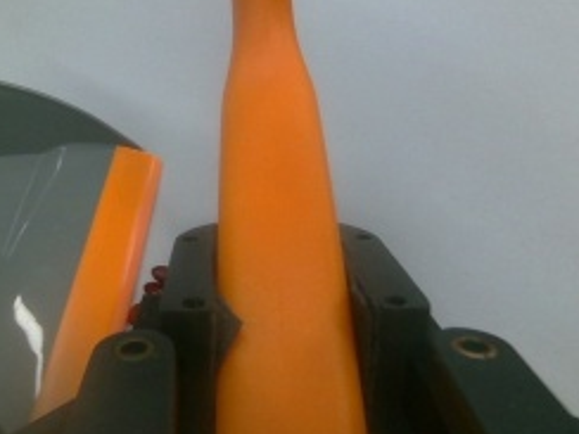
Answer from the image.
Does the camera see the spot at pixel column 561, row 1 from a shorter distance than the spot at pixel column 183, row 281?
No
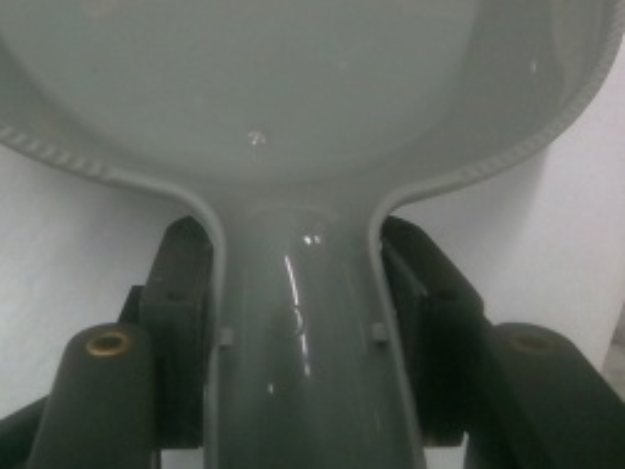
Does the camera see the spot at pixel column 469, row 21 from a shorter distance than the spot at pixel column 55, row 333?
No
